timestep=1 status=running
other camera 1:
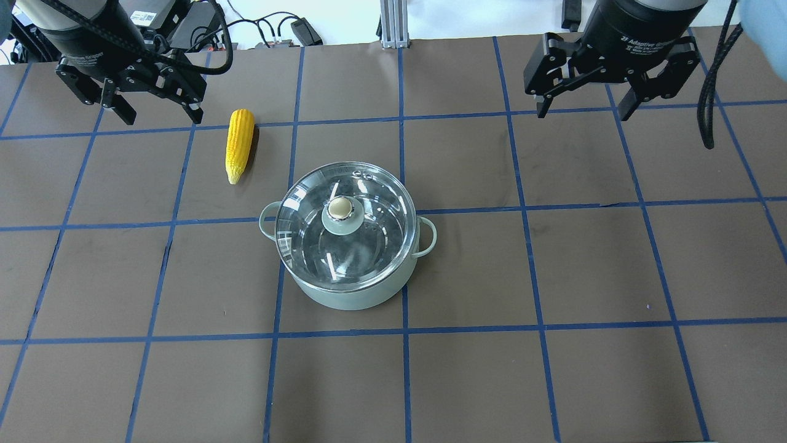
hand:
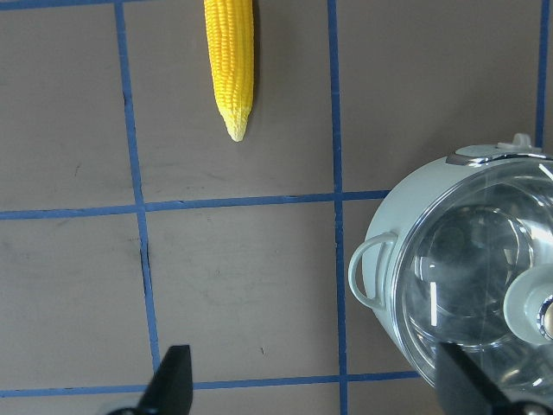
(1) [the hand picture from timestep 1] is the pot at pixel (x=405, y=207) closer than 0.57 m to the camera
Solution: Yes.
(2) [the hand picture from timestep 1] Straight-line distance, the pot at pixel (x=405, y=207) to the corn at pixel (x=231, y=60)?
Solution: About 0.234 m.
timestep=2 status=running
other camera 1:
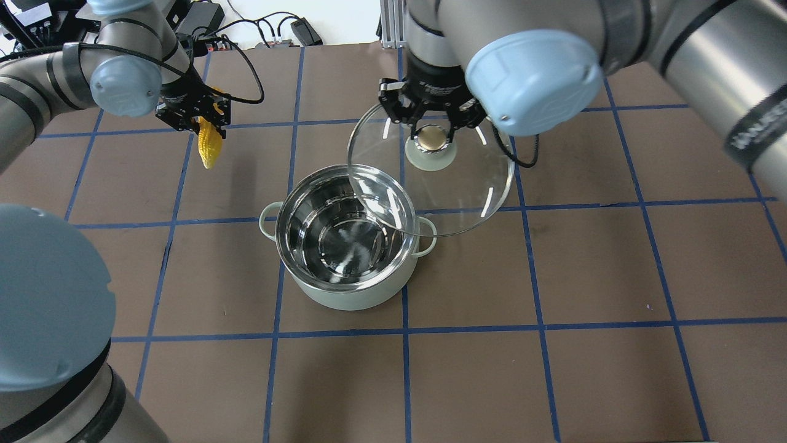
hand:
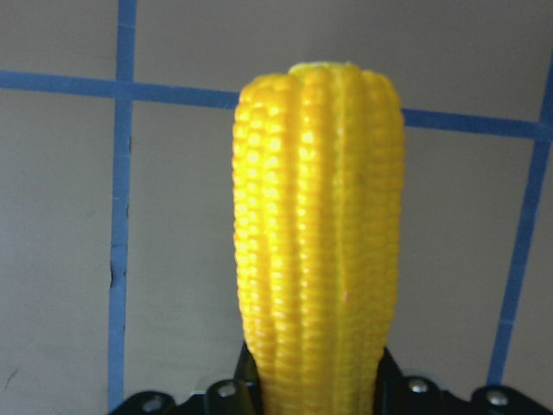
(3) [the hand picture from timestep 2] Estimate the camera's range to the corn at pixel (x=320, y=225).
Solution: About 0.105 m.
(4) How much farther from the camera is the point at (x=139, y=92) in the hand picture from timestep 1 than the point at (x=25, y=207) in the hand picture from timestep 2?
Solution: 0.226 m.
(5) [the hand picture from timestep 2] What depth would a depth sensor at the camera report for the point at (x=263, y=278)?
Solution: About 0.113 m.
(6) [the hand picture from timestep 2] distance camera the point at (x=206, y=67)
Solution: About 0.222 m.
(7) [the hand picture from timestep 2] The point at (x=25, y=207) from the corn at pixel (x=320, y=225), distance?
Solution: About 0.208 m.
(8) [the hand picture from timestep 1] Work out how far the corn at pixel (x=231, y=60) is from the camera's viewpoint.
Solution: About 0.418 m.
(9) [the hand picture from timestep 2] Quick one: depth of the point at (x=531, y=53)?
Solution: About 0.219 m.
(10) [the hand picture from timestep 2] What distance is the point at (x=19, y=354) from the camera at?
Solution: About 0.253 m.
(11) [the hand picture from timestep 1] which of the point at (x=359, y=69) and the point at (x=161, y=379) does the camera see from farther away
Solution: The point at (x=359, y=69).
